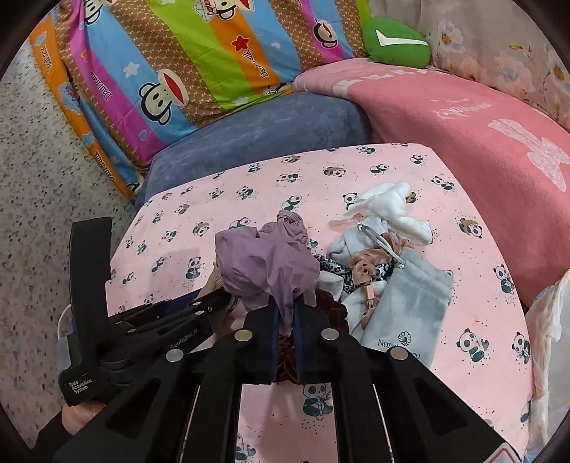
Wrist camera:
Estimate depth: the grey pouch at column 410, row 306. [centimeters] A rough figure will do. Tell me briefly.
Depth: 15 cm.
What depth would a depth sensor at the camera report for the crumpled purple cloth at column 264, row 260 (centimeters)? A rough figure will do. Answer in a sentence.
That's 13 cm.
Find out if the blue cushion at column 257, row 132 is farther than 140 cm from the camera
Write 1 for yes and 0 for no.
0
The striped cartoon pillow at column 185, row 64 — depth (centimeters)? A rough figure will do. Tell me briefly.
Estimated at 54 cm.
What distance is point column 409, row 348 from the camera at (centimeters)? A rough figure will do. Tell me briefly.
Looks like 14 cm.
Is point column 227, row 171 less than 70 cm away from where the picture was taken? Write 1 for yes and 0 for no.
1
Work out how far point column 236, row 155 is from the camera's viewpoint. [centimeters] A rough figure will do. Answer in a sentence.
That's 53 cm.
